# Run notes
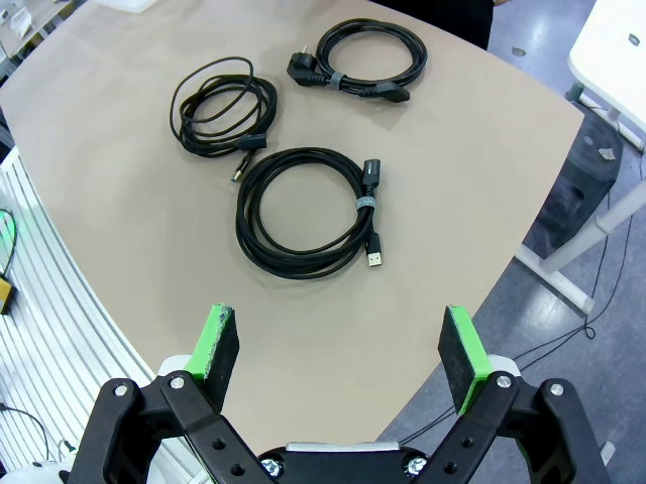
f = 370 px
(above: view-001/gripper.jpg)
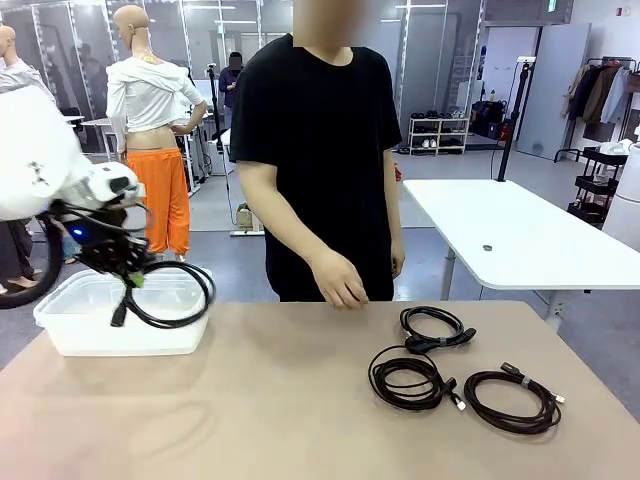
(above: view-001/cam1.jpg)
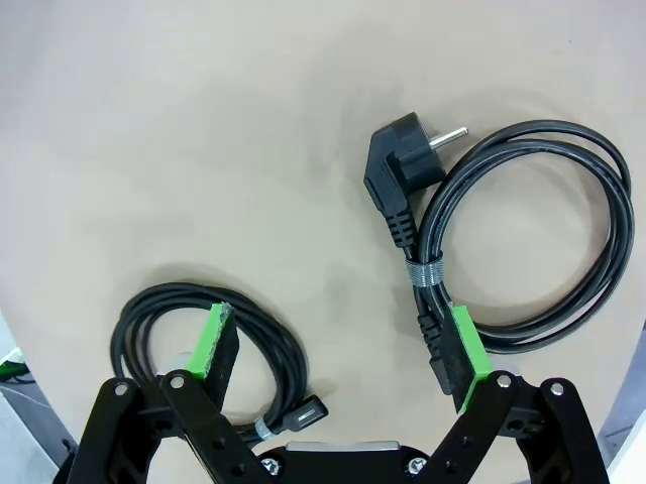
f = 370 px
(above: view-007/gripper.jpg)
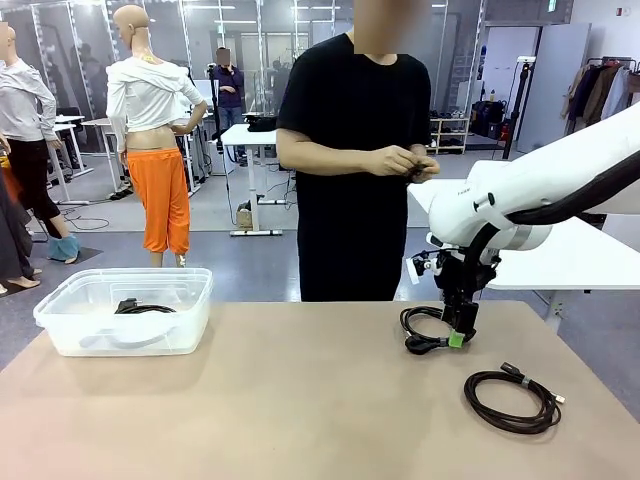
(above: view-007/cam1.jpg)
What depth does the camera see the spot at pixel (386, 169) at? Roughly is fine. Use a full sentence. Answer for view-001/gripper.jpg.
In camera coordinates, the spot at pixel (386, 169) has a depth of 39 cm.
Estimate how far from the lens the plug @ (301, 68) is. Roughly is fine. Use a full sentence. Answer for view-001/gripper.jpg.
The plug @ (301, 68) appears at a camera distance of 43 cm.
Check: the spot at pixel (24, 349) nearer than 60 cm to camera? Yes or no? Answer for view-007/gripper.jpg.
yes
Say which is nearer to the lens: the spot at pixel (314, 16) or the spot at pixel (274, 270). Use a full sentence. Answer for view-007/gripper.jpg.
When the spot at pixel (314, 16) and the spot at pixel (274, 270) are compared by distance to the camera, the closer is the spot at pixel (314, 16).
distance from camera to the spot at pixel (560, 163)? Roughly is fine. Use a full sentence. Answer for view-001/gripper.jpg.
From the lens, the spot at pixel (560, 163) is about 37 cm away.
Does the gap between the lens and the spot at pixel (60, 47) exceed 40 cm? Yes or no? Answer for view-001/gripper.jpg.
yes
